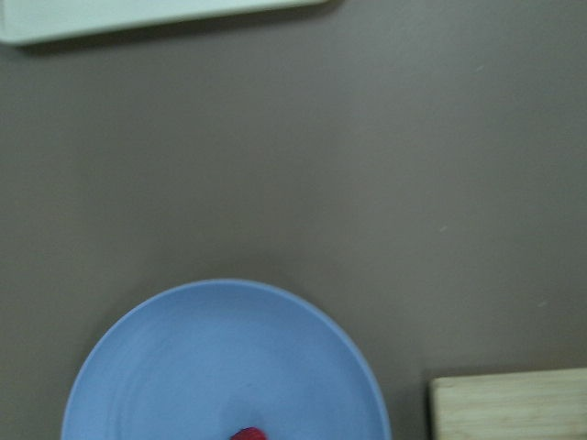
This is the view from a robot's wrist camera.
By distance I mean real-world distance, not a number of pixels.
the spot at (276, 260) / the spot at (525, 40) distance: 24.0 centimeters
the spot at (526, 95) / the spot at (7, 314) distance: 41.5 centimeters
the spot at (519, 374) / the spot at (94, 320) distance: 29.4 centimeters
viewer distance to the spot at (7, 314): 31.9 centimeters
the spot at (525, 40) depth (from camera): 30.6 centimeters
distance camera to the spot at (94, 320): 31.4 centimeters
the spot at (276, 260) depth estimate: 30.7 centimeters
